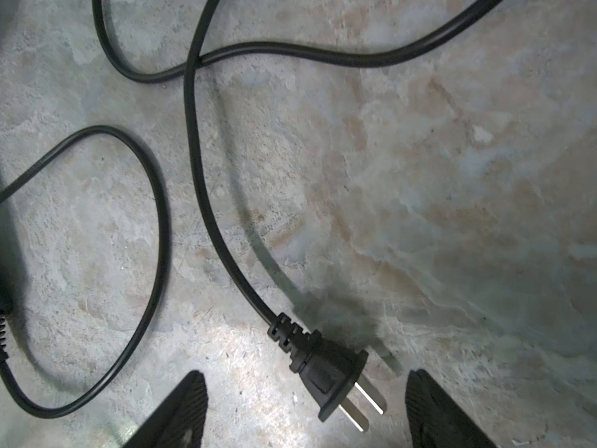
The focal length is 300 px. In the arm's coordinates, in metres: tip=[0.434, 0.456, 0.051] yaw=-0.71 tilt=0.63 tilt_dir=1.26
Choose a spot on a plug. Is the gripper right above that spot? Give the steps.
Plug: at (328, 366)
Spot straight below the gripper: (315, 365)
Offset right in the image ≈ 0.005 m
Offset up in the image ≈ 0.000 m
Image right, in the arm's axes = (cos(yaw), sin(yaw)) = (cos(-0.71), sin(-0.71)) = (0.758, -0.652)
Image up, in the arm's axes = (-sin(yaw), cos(yaw)) = (0.652, 0.758)
Move = offset right × image right + offset up × image up = 0.005 × (0.758, -0.652) + 0.000 × (0.652, 0.758) = (0.004, -0.003) m
Goal = tip + move = (0.434, 0.456) + (0.004, -0.003) = (0.438, 0.453) m
Length of the move = √(0.004² + (-0.003)²) = 0.005 m
Lined up (within 0.02 m)? 0.005 < 0.02, so yes
